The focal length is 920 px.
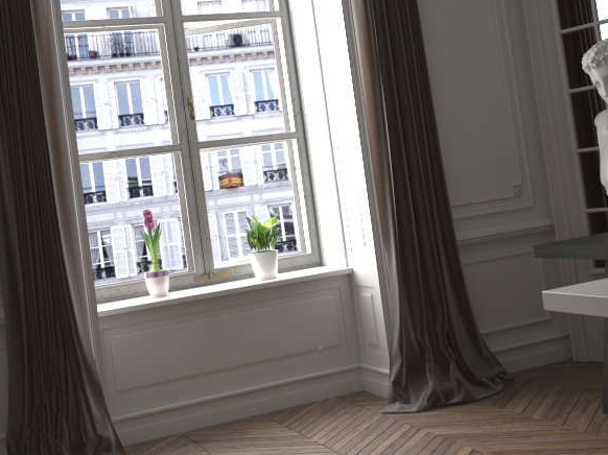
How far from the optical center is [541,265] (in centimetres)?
532

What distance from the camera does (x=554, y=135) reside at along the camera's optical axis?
5189mm

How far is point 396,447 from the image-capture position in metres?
4.11

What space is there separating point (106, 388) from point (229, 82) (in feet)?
14.4

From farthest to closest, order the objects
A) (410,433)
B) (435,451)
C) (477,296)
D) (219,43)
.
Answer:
1. (219,43)
2. (477,296)
3. (410,433)
4. (435,451)

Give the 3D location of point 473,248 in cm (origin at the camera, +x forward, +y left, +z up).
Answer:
(517, -94, -12)

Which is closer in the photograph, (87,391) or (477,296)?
(87,391)

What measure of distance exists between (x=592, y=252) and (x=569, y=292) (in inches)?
52.7

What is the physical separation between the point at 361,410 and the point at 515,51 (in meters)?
2.22

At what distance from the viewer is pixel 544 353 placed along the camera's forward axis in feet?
17.4

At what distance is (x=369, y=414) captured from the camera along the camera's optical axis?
471cm

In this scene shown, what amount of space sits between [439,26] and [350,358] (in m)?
1.92

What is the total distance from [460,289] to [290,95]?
4.99 ft

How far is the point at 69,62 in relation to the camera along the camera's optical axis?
25.5 ft

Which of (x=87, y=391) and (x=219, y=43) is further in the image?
(x=219, y=43)

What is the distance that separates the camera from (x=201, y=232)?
524cm

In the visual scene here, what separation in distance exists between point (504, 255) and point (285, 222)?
3406 millimetres

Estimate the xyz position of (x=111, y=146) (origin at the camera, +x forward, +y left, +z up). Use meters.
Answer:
(7.93, 1.66, 0.70)

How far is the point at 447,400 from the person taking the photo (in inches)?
186

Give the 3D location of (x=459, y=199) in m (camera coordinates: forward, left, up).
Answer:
(5.14, -0.86, 0.16)

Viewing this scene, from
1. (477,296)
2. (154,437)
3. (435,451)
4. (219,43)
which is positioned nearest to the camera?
(435,451)

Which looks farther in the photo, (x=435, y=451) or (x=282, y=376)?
(x=282, y=376)

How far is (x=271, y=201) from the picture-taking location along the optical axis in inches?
328
